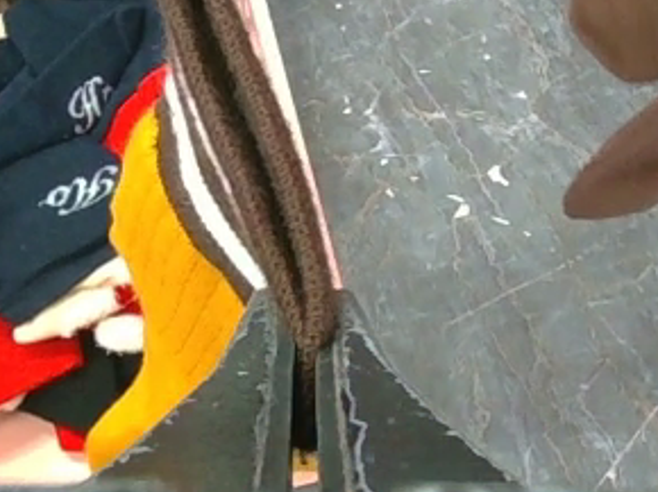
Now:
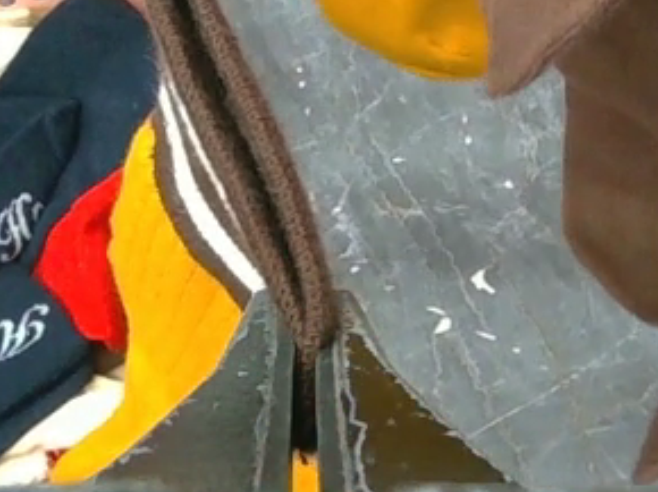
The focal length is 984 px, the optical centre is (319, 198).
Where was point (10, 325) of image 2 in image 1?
[83, 182]
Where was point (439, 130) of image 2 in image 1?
[460, 47]
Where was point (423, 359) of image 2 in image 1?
[444, 238]
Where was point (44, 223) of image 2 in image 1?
[113, 102]
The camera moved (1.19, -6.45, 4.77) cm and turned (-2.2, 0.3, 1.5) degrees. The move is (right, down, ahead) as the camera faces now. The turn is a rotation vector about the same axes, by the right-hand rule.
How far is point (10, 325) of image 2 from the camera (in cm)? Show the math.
Same point in image 1: (83, 182)
Lens distortion: small
Without the rotation = (83, 182) rotated by (2.2, -0.3, -1.5) degrees = (76, 150)
Parallax in y = 150 - 325 = -175 px
Pixels from centre = 150 - 198 = -48 px
Depth = (focal length * move down - pixels from centre * move ahead) / parallax = (984 * (-6.45) - (-48) * 4.77) / (-175) = (-6346.8 - (-228.96)) / (-175) = -6117.84 / (-175) = 35.0 cm
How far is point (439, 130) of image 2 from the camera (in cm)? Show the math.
Same point in image 1: (460, 47)
Lens distortion: small
Without the rotation = (460, 47) rotated by (2.2, -0.3, -1.5) degrees = (451, 5)
Parallax in y = 5 - 130 = -125 px
Pixels from centre = 5 - 198 = -193 px
Depth = (focal length * move down - pixels from centre * move ahead) / parallax = (984 * (-6.45) - (-193) * 4.77) / (-125) = (-6346.8 - (-920.61)) / (-125) = -5426.19 / (-125) = 43.4 cm
